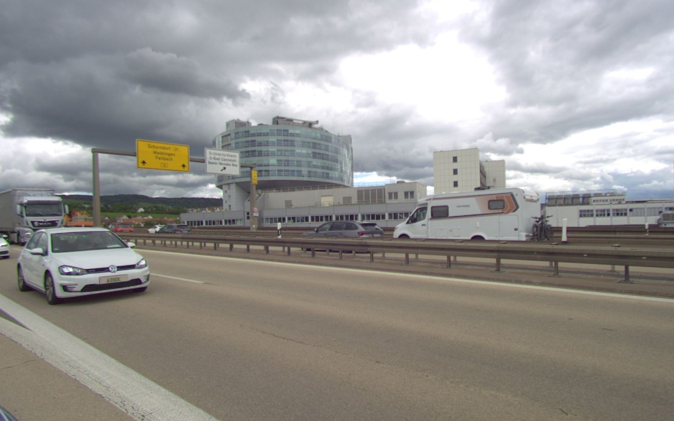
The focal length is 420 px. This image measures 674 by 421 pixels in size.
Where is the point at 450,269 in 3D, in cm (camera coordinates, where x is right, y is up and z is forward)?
(279, -143, 1026)

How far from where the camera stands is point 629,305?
6340mm

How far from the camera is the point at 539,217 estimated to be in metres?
16.1

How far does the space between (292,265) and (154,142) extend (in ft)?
94.0

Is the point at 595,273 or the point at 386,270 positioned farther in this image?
the point at 386,270

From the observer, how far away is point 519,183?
55.7 feet

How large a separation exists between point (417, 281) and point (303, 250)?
27.1 feet

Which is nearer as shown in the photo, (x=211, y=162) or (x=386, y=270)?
(x=386, y=270)

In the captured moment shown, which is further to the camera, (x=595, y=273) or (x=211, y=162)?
(x=211, y=162)

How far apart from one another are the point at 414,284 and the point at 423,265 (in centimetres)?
263

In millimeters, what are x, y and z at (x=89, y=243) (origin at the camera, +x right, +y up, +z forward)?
(-6102, -804, 10410)

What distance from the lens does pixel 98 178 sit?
1311 inches

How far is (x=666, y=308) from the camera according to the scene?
5.98 meters

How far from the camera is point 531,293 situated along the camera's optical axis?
741cm

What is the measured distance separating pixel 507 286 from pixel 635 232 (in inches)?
674

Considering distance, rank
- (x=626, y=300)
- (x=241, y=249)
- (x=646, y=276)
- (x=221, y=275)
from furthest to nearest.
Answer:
(x=241, y=249) > (x=221, y=275) > (x=646, y=276) > (x=626, y=300)

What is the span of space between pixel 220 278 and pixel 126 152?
28.9 m

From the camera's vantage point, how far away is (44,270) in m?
8.78

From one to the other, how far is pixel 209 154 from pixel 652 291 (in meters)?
38.0

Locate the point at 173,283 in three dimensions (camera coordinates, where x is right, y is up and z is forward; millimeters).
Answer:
(-3899, -1701, 9988)

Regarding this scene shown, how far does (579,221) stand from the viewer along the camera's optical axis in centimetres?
1564

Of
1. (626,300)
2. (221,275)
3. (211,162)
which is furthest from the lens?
(211,162)

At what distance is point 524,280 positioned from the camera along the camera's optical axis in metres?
8.78
